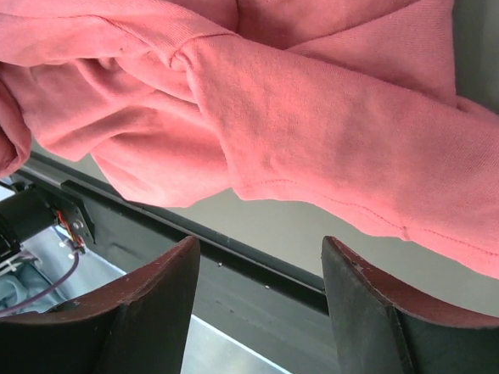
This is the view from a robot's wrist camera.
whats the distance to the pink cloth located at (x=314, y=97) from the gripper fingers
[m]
approx. 0.066m
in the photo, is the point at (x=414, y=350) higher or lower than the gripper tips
lower
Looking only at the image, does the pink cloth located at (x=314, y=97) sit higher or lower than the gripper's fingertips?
higher
